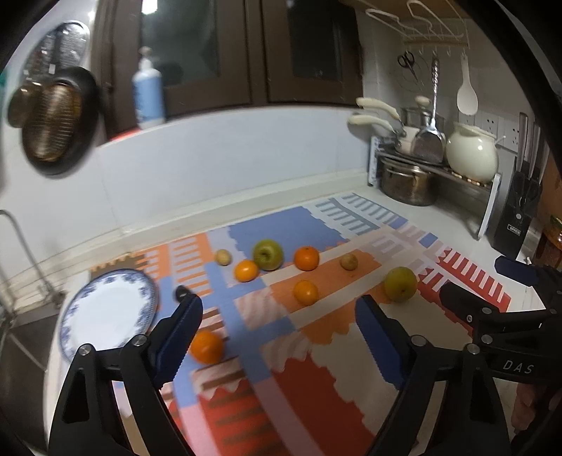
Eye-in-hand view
Query: Give the depth of the blue-rimmed white plate relative to the camera.
A: 10 in
B: 32 in
C: 18 in
Result: A
Query: Tell me how wide the green apple at (268, 252) is.
A: 3 in
B: 2 in
Result: B
Query: Give the 3D distance separating the blue-rimmed white plate at (114, 309) and the green apple at (268, 252).
A: 22 in
B: 11 in
C: 8 in
D: 16 in
Result: B
Query: Guess how far the green apple at (268, 252) is from the lens.
A: 111 in
B: 26 in
C: 54 in
D: 13 in
Result: D
